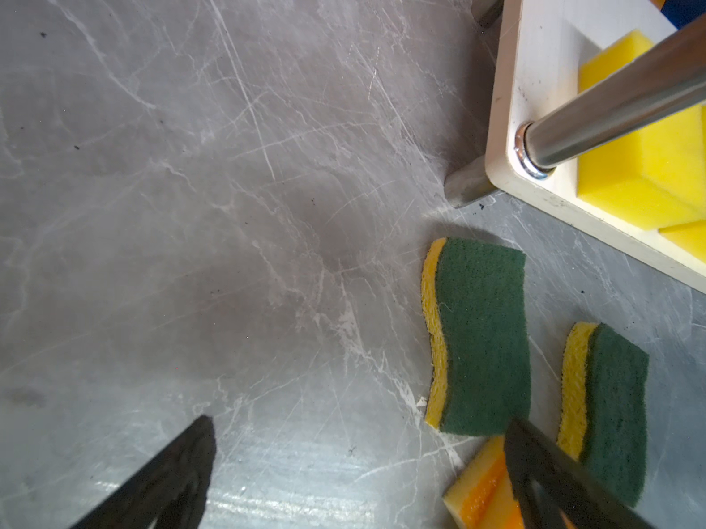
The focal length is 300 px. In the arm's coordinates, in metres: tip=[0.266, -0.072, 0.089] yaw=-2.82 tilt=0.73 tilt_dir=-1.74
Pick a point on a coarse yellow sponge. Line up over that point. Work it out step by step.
Coarse yellow sponge: at (642, 175)
Spot straight below the gripper: (301, 384)
Error right in the picture ≈ 0.145 m
Error up in the picture ≈ 0.098 m
Picture right, in the arm's axes = (cos(yaw), sin(yaw)) = (cos(-2.82), sin(-2.82)) = (-0.949, -0.316)
Picture up, in the arm's axes = (-sin(yaw), cos(yaw)) = (0.316, -0.949)
Move = error right × picture right + error up × picture up = 0.145 × (-0.949, -0.316) + 0.098 × (0.316, -0.949) = (-0.107, -0.139) m
New position = tip + move = (0.266, -0.072) + (-0.107, -0.139) = (0.159, -0.211) m
Distance to move = √((-0.107)² + (-0.139)²) = 0.175 m
Already lined up (within 0.02 m)? 0.175 ≥ 0.02, so no
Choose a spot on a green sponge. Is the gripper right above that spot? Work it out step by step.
Green sponge: at (472, 272)
Spot straight below the gripper: (301, 384)
Error right in the picture ≈ 0.101 m
Error up in the picture ≈ 0.060 m
Picture right, in the arm's axes = (cos(yaw), sin(yaw)) = (cos(-2.82), sin(-2.82)) = (-0.949, -0.316)
Picture up, in the arm's axes = (-sin(yaw), cos(yaw)) = (0.316, -0.949)
Move = error right × picture right + error up × picture up = 0.101 × (-0.949, -0.316) + 0.060 × (0.316, -0.949) = (-0.077, -0.089) m
New position = tip + move = (0.266, -0.072) + (-0.077, -0.089) = (0.189, -0.161) m
Distance to move = √((-0.077)² + (-0.089)²) = 0.118 m
Lined up (within 0.02 m)? 0.118 ≥ 0.02, so no
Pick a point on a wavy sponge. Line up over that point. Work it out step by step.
Wavy sponge: at (603, 421)
Spot straight below the gripper: (301, 384)
Error right in the picture ≈ 0.219 m
Error up in the picture ≈ -0.037 m
Picture right, in the arm's axes = (cos(yaw), sin(yaw)) = (cos(-2.82), sin(-2.82)) = (-0.949, -0.316)
Picture up, in the arm's axes = (-sin(yaw), cos(yaw)) = (0.316, -0.949)
Move = error right × picture right + error up × picture up = 0.219 × (-0.949, -0.316) + (-0.037) × (0.316, -0.949) = (-0.220, -0.034) m
New position = tip + move = (0.266, -0.072) + (-0.220, -0.034) = (0.046, -0.106) m
Distance to move = √((-0.220)² + (-0.034)²) = 0.223 m
Already lined up (within 0.02 m)? 0.223 ≥ 0.02, so no
